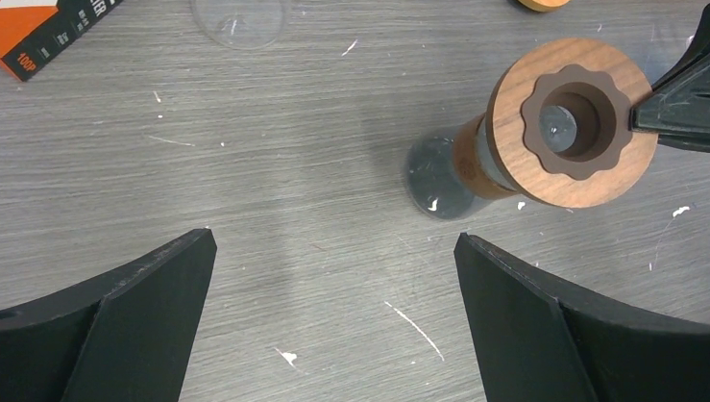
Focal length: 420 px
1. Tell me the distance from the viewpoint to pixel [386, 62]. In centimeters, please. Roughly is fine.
42 cm
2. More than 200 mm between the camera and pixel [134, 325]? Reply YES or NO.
NO
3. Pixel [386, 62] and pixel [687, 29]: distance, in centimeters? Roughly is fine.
47 cm
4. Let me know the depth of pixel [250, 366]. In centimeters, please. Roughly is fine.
33 cm
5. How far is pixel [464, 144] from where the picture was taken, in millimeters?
318 mm
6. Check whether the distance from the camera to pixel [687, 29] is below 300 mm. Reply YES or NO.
NO
